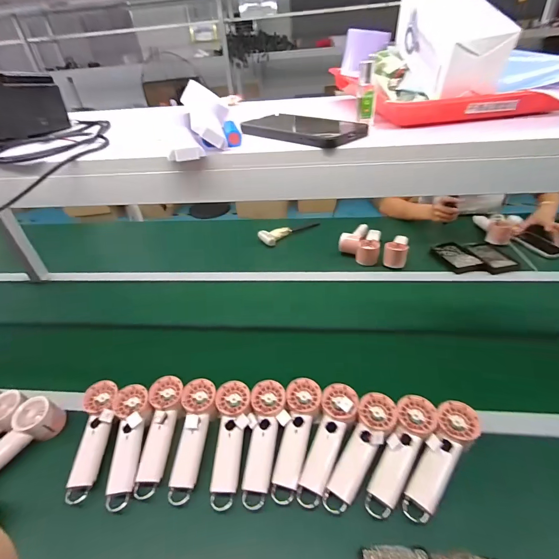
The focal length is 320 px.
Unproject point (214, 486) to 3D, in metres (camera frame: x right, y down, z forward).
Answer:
(-0.102, 0.326, 0.501)

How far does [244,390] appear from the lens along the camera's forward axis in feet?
1.973

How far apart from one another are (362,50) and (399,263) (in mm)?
599

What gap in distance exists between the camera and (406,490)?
481 mm

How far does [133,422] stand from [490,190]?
1365mm

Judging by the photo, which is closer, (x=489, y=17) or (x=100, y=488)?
(x=489, y=17)

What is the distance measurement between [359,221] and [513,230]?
541 millimetres

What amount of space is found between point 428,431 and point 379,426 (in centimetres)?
7.7

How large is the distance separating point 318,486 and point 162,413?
0.967 ft

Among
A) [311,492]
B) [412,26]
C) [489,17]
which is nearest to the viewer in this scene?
[489,17]

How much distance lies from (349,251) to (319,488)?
70.0 cm

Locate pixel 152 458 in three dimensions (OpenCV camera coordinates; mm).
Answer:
(-215, 304, 539)

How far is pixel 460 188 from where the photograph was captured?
1258 millimetres

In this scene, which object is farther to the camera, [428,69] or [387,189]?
[387,189]

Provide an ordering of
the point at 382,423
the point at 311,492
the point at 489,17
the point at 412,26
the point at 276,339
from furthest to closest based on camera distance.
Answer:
the point at 276,339 > the point at 382,423 > the point at 311,492 > the point at 412,26 > the point at 489,17

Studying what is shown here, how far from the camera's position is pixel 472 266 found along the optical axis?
0.934 metres

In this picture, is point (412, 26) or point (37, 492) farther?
point (37, 492)

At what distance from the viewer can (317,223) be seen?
4.095 feet

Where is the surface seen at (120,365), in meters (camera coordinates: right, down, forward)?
(-0.553, 0.300, 1.104)

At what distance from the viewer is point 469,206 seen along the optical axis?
1.227 m

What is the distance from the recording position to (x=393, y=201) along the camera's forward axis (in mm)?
1176

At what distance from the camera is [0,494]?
51.3 cm

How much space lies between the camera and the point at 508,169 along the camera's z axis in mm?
1145
